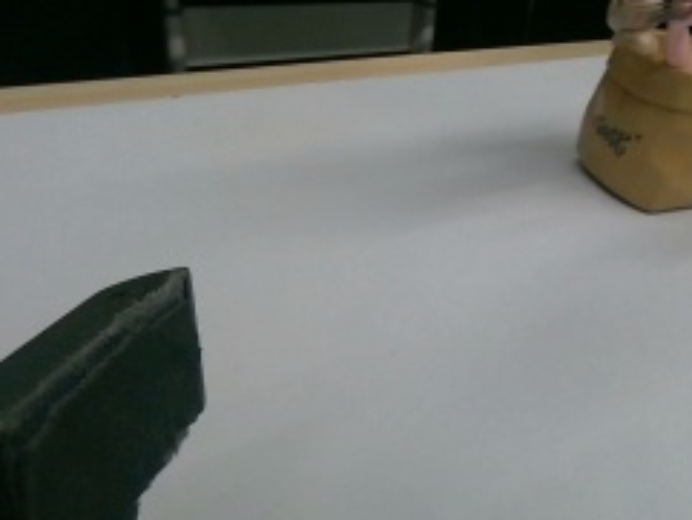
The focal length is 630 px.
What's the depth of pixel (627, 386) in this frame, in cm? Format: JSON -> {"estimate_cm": 21.4}
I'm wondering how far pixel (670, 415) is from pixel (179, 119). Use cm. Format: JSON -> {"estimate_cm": 30.4}
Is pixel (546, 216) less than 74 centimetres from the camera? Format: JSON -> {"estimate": true}
